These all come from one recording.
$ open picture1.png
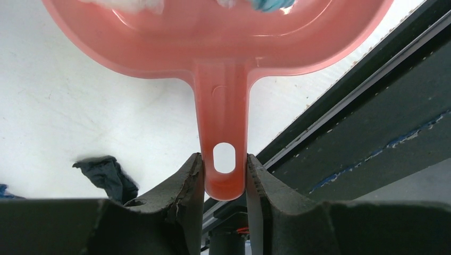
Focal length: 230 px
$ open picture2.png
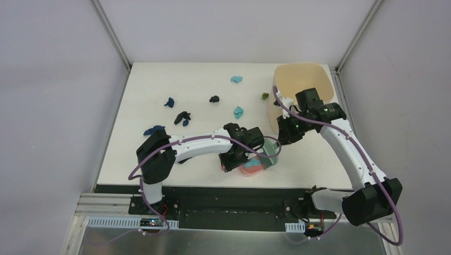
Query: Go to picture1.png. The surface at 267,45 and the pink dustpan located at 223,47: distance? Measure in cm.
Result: A straight line from the surface at 267,45 to the pink dustpan located at 223,47 would be 2.3 centimeters long.
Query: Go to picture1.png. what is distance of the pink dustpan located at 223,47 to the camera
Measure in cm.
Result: The camera is separated from the pink dustpan located at 223,47 by 12.2 centimeters.
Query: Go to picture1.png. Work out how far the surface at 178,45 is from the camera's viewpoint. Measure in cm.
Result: The image puts the surface at 178,45 at a depth of 12.5 centimeters.
